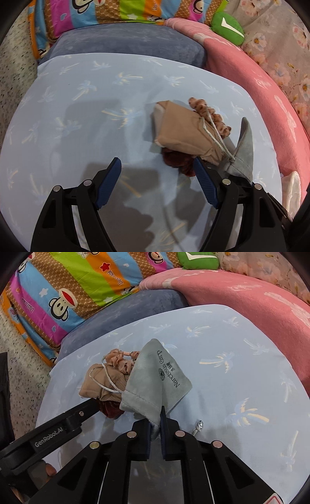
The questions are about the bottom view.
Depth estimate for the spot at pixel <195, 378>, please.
5.9in
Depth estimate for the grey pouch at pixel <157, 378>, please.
4.3in
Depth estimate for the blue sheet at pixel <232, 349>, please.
6.2in
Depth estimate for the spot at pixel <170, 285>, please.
17.9in
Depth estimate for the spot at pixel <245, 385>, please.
4.8in
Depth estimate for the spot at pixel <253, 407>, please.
4.0in
